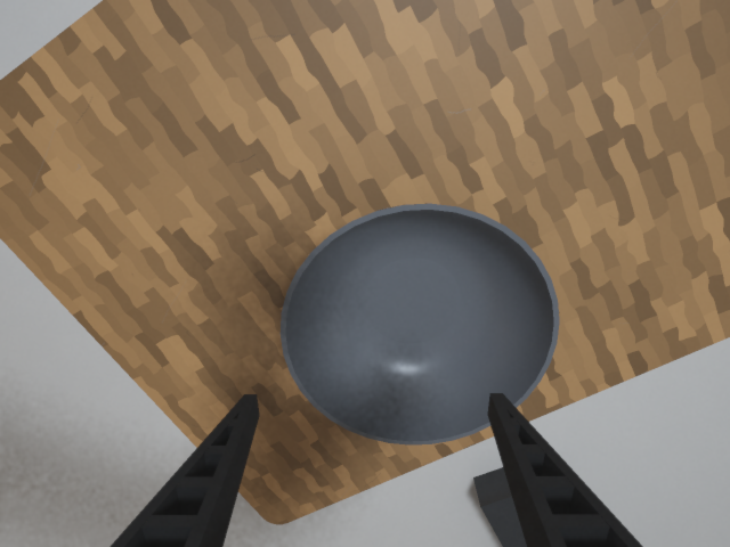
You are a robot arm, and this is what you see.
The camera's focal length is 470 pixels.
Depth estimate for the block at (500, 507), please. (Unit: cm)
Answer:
34.3 centimetres
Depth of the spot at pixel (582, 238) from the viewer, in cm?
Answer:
28.8 centimetres
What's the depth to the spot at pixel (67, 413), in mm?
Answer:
347 millimetres
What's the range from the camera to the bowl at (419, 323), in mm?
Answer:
308 millimetres
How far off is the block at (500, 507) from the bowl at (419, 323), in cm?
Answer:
15.5 centimetres
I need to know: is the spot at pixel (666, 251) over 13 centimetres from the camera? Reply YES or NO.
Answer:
YES
